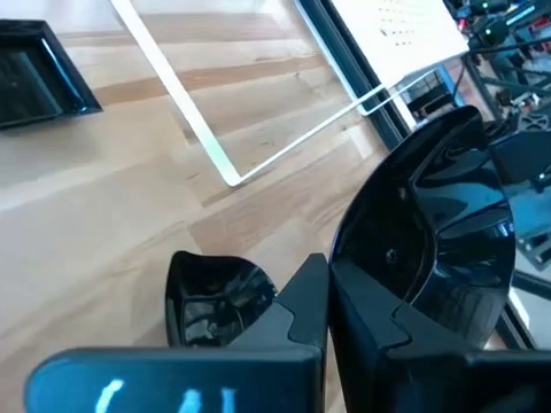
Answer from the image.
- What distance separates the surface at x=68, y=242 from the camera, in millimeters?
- 202 mm
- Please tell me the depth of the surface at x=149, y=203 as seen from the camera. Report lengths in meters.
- 0.244 m
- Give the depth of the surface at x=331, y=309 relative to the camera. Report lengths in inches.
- 3.4 in
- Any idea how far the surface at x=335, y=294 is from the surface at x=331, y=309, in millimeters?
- 4 mm
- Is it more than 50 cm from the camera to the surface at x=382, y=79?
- no
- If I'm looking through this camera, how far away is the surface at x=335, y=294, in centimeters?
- 8.6 cm
